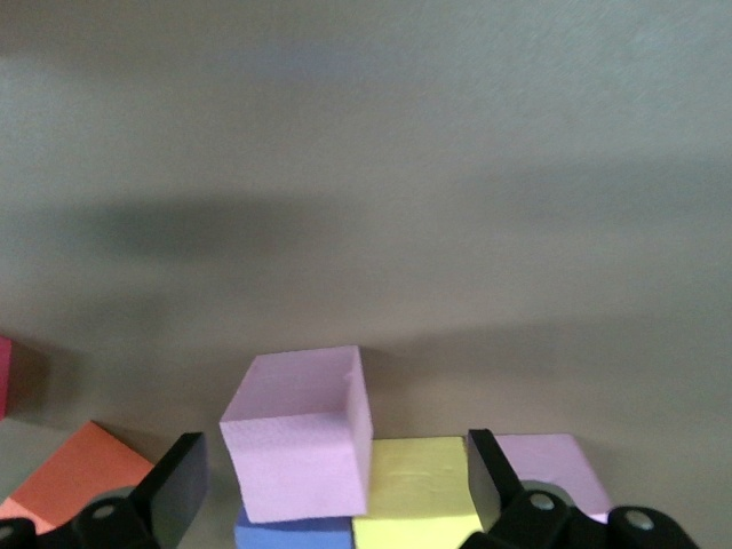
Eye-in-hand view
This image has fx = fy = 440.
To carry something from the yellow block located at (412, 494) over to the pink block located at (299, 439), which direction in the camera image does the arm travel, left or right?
left

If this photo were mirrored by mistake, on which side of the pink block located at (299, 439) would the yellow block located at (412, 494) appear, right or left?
left

